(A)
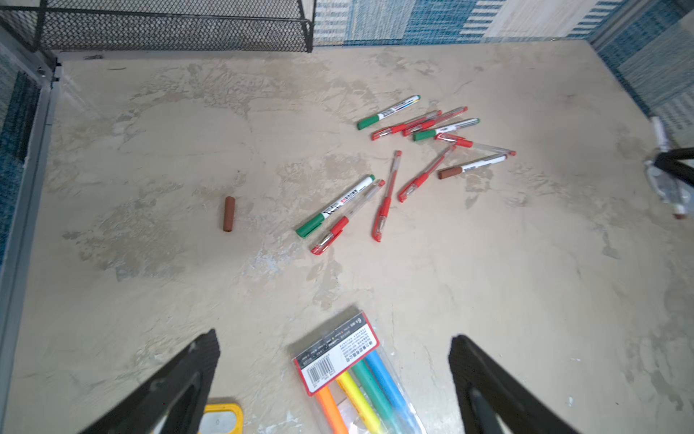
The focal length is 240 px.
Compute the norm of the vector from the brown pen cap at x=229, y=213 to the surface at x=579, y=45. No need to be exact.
90 cm.

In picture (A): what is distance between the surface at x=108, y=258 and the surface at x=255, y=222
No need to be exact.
17 cm.

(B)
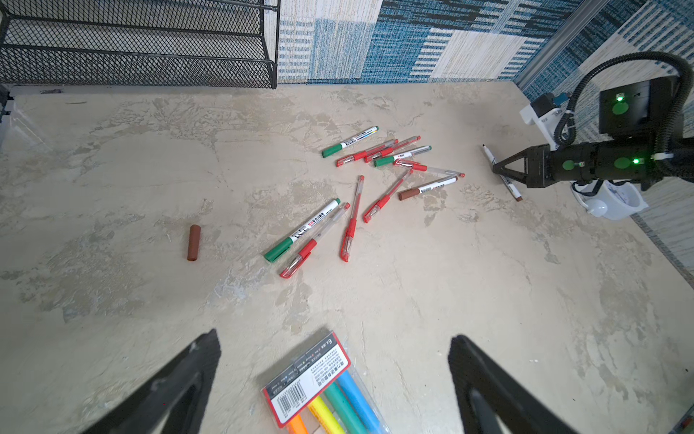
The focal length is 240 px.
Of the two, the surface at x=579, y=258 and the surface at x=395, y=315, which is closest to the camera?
The surface at x=395, y=315.

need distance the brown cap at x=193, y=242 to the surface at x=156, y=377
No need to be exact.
26 cm.

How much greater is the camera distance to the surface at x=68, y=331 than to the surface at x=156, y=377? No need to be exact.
18 cm.

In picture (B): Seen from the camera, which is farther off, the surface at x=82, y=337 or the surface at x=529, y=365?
The surface at x=529, y=365.

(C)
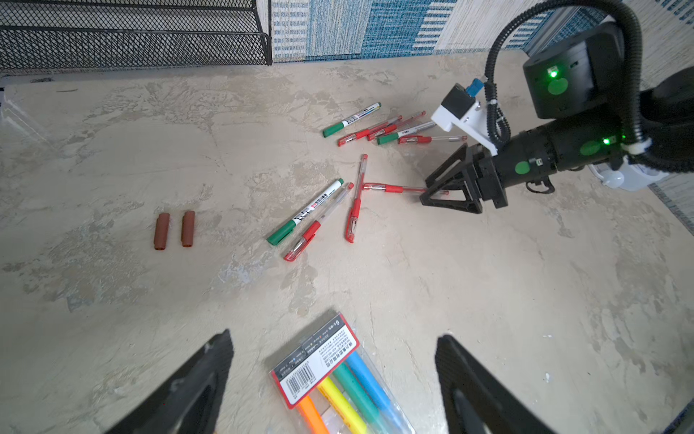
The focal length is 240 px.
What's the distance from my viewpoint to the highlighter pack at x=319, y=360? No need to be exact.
26 cm.

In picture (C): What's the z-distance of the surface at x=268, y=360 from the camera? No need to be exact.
26 cm.

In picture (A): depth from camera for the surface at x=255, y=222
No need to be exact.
32 cm.

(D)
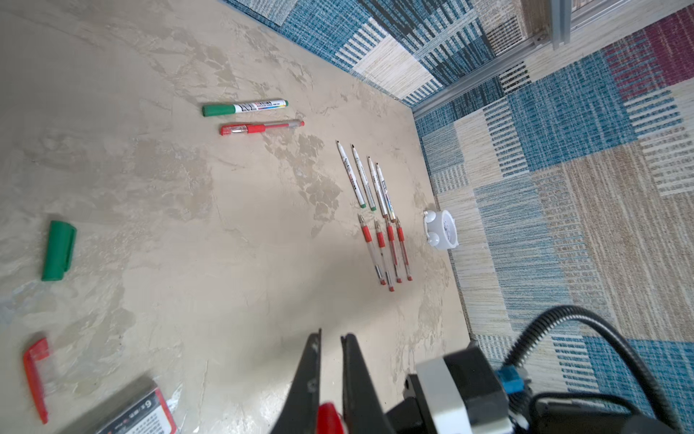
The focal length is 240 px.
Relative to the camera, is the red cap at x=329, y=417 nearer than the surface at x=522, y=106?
Yep.

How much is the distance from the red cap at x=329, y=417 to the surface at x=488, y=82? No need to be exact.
90 cm.

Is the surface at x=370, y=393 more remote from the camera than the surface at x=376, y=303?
Nope.

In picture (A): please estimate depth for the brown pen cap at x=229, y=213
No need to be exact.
31 cm.

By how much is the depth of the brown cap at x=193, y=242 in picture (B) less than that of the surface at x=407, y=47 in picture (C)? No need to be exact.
28 cm.

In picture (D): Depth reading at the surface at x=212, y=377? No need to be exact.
24 cm.

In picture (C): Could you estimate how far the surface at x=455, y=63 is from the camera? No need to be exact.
60 cm.

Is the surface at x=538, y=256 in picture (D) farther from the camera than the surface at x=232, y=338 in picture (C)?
Yep.

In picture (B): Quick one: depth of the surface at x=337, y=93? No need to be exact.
52 cm.

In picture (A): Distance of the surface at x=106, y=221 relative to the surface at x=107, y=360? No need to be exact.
15 cm.

